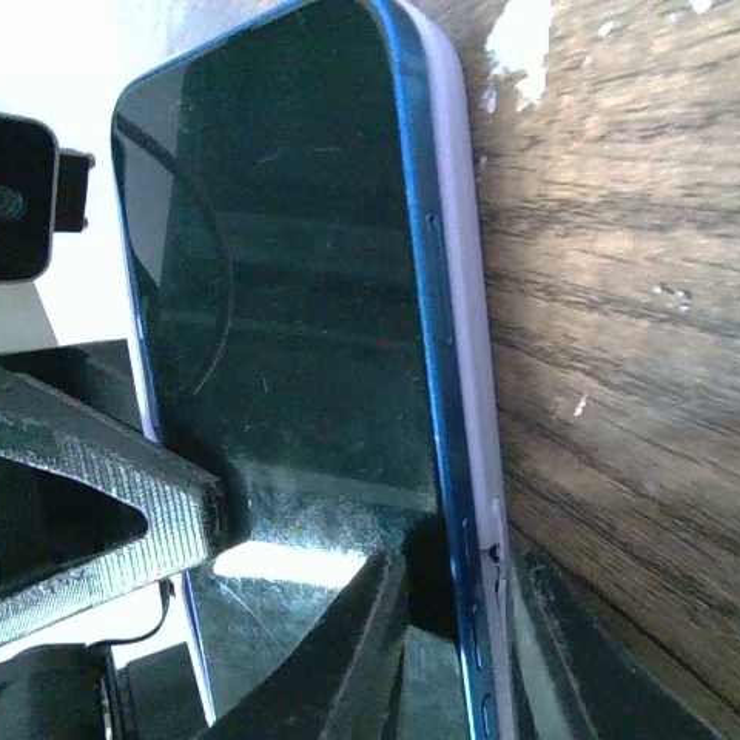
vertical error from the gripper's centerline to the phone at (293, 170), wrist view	up: 6.0 cm
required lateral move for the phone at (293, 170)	left
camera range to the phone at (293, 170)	9.6 cm
